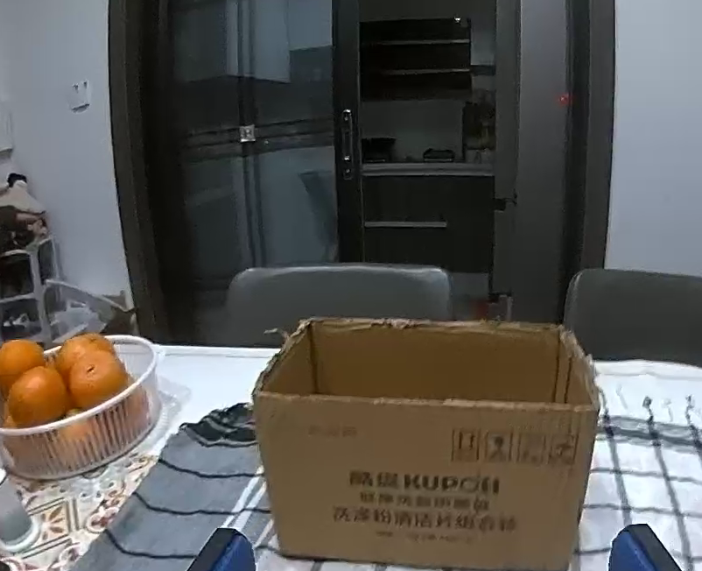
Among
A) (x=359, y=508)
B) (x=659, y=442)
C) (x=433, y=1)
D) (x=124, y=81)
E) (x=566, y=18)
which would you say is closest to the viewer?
(x=359, y=508)

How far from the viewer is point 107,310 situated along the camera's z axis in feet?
5.826

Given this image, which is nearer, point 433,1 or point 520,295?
point 520,295

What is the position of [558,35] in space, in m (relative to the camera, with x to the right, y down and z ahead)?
(0.617, -0.829, 1.508)

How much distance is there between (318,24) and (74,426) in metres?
1.424

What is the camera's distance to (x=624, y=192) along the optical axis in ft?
4.497

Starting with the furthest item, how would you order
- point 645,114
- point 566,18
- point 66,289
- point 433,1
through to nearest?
point 433,1 → point 66,289 → point 566,18 → point 645,114

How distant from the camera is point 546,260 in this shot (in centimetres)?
171.4

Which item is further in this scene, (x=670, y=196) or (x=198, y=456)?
(x=670, y=196)

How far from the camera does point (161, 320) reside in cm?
191.2

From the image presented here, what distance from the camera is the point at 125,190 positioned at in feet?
5.692

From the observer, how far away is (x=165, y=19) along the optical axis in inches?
64.60

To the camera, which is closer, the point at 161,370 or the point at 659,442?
the point at 659,442

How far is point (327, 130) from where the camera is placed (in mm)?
1640

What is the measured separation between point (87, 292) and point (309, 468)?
1658 millimetres

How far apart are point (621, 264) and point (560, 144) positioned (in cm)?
44.4

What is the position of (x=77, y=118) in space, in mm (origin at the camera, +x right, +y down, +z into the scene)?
(-980, -629, 1695)

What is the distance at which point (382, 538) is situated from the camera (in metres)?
0.365

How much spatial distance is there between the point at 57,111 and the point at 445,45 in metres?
2.489

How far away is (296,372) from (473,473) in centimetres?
17.9

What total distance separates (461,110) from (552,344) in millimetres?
3394

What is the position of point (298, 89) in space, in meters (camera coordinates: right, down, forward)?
(-0.179, -0.619, 1.624)

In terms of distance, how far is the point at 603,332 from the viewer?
0.736 m
